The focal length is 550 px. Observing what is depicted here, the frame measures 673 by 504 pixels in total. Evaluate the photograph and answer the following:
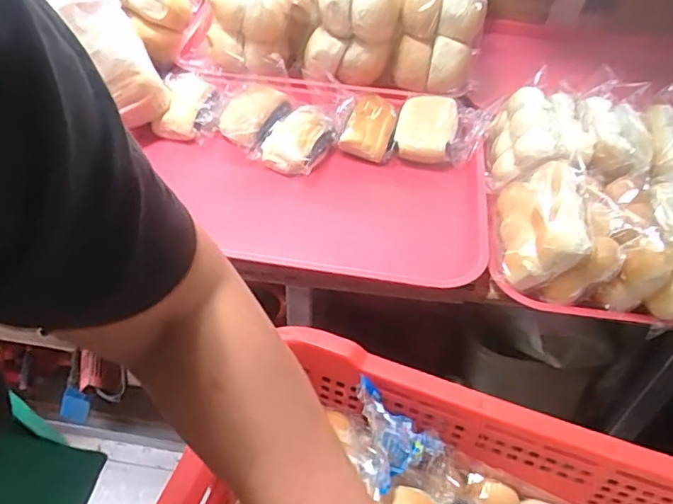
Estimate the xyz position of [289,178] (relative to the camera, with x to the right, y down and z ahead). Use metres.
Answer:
(-0.054, -0.083, 0.621)

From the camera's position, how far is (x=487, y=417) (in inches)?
18.24

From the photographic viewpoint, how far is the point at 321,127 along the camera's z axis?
64.3 centimetres

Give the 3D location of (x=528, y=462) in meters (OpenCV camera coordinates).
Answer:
(0.170, 0.186, 0.482)

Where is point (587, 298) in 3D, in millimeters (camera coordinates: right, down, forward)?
(231, 43, 503)

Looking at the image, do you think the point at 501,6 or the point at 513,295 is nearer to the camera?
the point at 513,295

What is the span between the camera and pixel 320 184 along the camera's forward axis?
625 millimetres

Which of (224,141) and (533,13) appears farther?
(533,13)

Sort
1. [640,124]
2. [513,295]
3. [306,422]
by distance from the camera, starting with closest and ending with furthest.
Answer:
[306,422]
[513,295]
[640,124]

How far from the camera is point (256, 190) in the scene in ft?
1.996

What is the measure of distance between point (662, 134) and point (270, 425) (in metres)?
0.555

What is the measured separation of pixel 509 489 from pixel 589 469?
3.12 inches

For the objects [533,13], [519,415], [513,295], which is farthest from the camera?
[533,13]

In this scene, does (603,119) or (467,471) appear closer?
(467,471)

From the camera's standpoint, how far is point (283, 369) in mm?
309

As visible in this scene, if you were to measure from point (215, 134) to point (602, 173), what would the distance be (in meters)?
0.434

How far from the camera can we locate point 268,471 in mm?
287

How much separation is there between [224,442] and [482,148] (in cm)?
50.4

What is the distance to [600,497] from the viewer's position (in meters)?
0.481

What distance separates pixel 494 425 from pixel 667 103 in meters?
0.455

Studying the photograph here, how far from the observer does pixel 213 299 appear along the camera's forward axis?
289 millimetres

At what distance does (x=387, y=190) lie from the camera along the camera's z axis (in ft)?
2.075

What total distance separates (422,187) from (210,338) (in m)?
0.406
